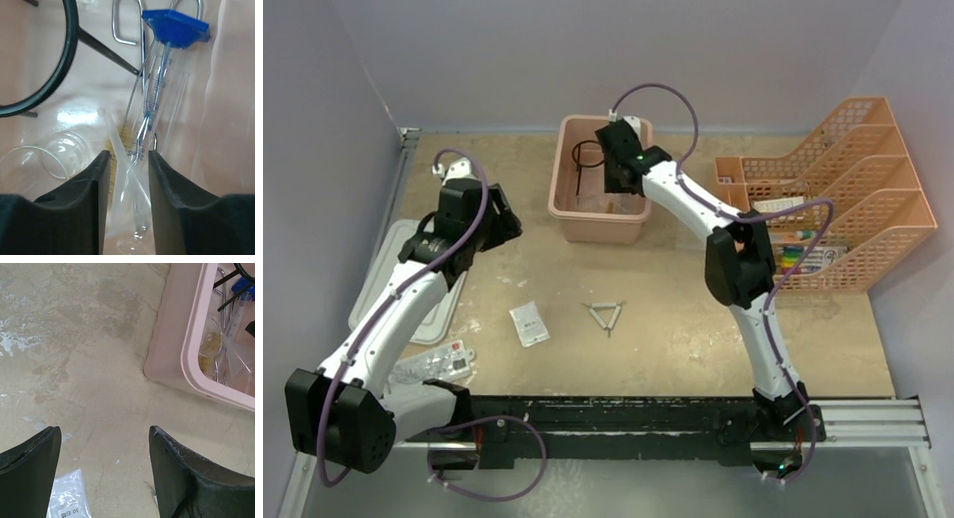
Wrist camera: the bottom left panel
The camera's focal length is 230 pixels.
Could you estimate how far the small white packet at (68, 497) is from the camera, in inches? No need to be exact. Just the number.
12

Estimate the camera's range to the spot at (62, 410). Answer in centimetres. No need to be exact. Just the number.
31

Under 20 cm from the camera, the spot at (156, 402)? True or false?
False.

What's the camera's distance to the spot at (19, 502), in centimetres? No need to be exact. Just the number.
8

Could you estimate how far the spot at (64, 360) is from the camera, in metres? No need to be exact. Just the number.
0.31

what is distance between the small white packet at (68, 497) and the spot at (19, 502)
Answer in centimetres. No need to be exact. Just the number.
25

